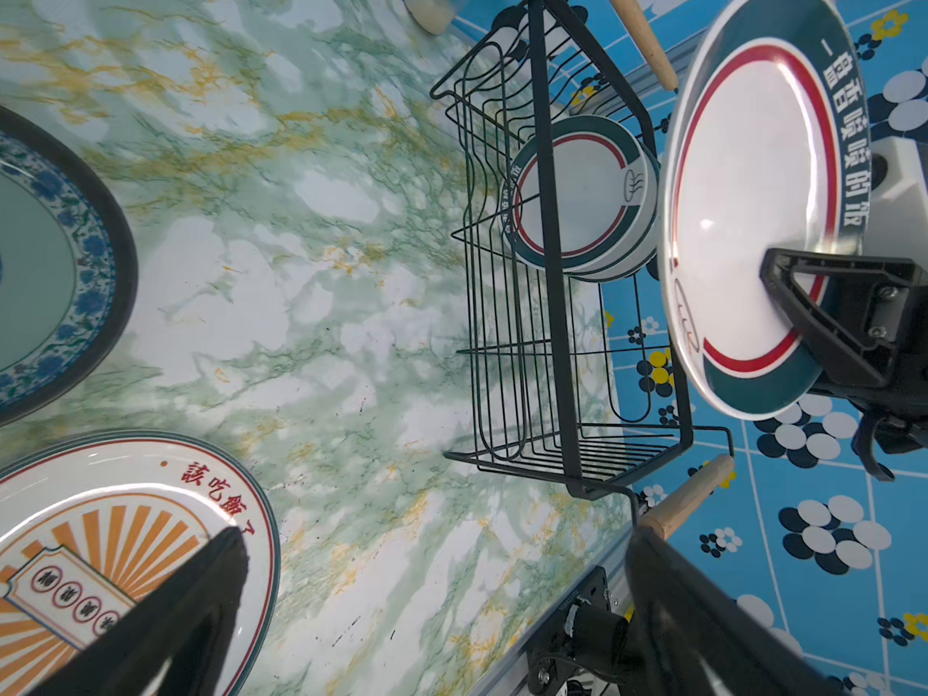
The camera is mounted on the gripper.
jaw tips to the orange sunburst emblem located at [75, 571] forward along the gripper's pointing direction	0.069 m.
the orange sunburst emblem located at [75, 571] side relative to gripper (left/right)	Left.
